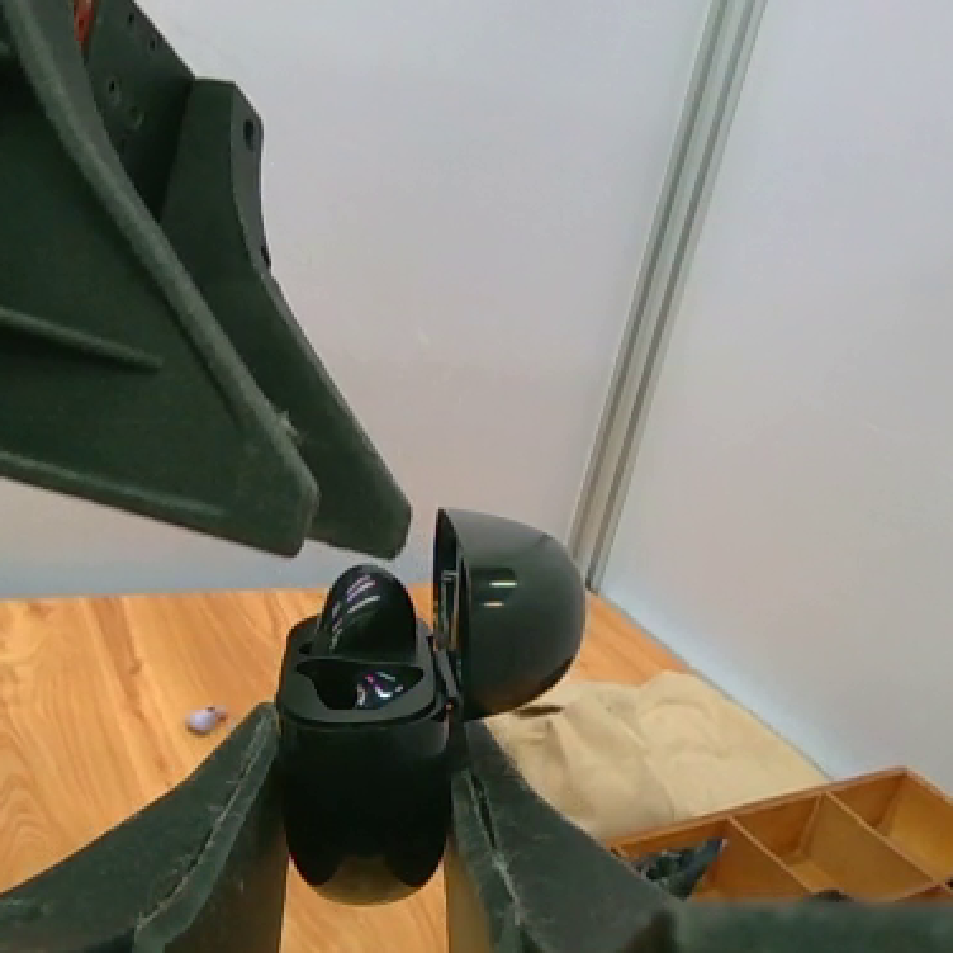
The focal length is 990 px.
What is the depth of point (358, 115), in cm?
71.7
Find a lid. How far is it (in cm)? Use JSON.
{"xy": [508, 609], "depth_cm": 11.3}
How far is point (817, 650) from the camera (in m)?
0.752
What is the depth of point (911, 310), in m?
0.674
